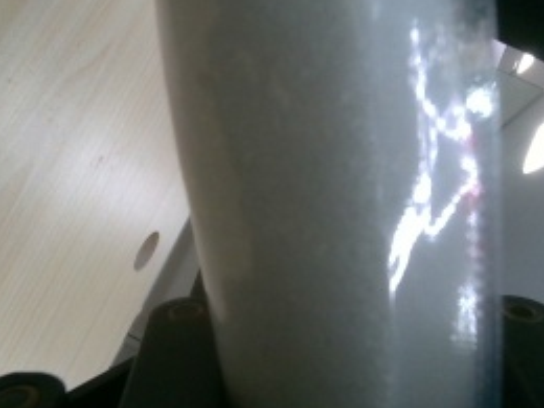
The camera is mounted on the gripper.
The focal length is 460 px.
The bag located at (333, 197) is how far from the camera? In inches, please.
around 2.2 in
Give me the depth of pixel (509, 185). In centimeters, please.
around 344.4 cm
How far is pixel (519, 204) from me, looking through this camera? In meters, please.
around 3.333 m
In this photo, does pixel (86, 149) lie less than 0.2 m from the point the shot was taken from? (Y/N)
N
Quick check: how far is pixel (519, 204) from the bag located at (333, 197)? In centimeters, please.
around 376.1 cm
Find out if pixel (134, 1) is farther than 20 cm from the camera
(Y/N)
Y
